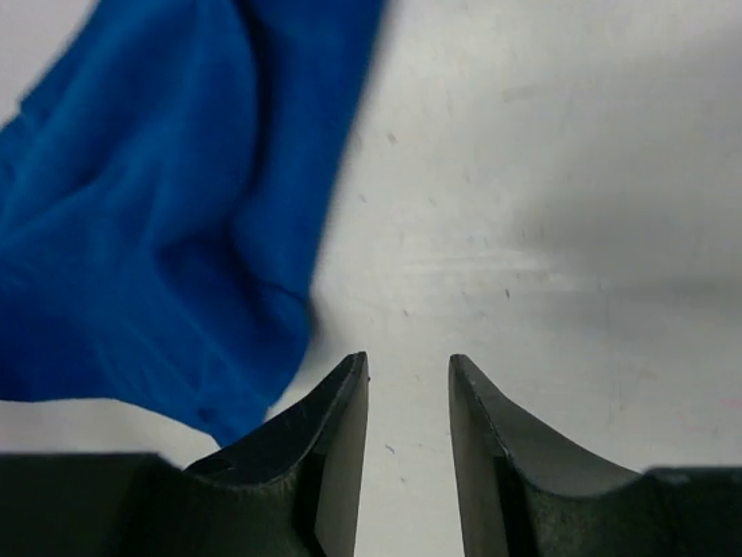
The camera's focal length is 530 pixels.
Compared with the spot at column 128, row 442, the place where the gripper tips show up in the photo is higher.
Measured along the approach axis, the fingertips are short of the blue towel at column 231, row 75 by 3.7 inches.
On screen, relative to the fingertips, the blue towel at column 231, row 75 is higher.
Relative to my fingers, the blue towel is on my left.
